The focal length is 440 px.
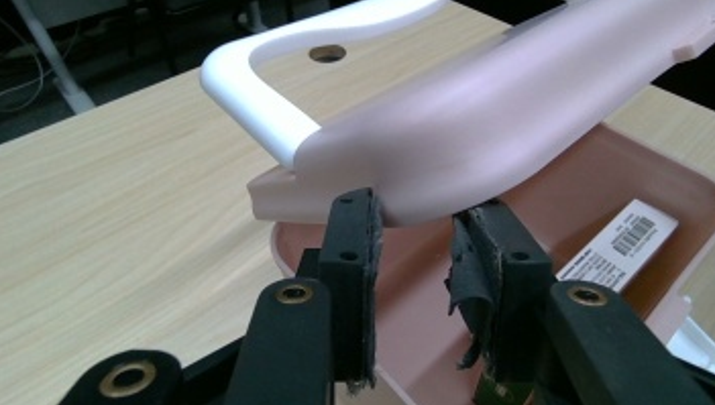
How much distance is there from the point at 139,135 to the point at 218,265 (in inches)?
8.11

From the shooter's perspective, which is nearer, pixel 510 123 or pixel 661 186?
pixel 510 123

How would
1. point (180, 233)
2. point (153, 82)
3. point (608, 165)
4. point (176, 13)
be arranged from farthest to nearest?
point (153, 82), point (176, 13), point (180, 233), point (608, 165)

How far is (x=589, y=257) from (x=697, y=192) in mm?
76

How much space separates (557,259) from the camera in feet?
1.16

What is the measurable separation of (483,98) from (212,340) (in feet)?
0.96

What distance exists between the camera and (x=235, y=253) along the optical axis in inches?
14.62

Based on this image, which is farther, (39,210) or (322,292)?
(39,210)

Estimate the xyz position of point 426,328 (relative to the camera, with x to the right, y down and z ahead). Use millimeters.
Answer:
(51, 92, 320)

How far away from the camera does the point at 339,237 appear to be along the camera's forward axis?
0.08 meters

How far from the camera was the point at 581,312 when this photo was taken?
0.208 ft

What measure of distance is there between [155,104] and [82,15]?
1272mm

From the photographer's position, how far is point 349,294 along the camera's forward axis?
0.07 metres

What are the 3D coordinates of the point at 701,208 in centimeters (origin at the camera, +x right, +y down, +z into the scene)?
(20.0, 0.4, 24.6)

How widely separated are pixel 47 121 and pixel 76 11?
37.4cm

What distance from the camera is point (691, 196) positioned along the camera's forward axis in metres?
0.25

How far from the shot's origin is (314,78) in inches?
21.60

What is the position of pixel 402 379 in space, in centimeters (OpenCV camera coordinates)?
(3.0, 11.9, 29.5)

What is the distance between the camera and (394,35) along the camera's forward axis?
620 millimetres

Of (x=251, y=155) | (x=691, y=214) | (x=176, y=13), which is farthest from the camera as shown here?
(x=176, y=13)

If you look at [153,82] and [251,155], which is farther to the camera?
[153,82]

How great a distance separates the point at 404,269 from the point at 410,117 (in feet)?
0.90

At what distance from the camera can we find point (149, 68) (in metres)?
1.73
